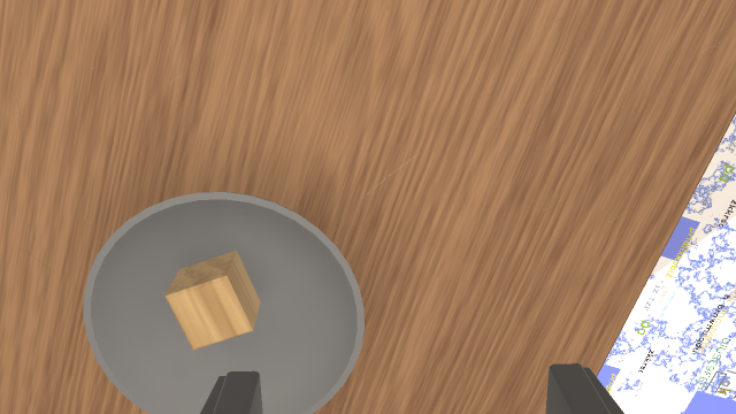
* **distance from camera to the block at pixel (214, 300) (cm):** 26.6
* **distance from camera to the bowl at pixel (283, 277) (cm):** 29.4
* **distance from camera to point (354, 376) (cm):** 31.8
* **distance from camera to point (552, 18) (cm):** 26.2
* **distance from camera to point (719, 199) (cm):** 105.7
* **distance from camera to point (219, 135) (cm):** 27.4
